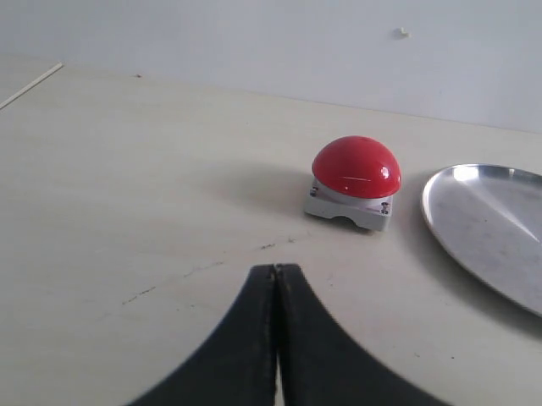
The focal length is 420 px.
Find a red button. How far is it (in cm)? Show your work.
Location: (355, 166)
Edges: (311, 169), (397, 191)
Apparent size = sqrt((397 - 311)^2 + (191 - 169)^2) = 89 px
Physical size ≈ 8.8 cm
Depth = focal length * physical size / apparent size = 420 * 8.8 / 89 = 41.5 cm
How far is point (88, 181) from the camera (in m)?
0.44
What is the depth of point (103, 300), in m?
0.32
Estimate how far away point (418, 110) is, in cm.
68.4
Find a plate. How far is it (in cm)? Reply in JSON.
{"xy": [492, 228], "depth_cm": 45.6}
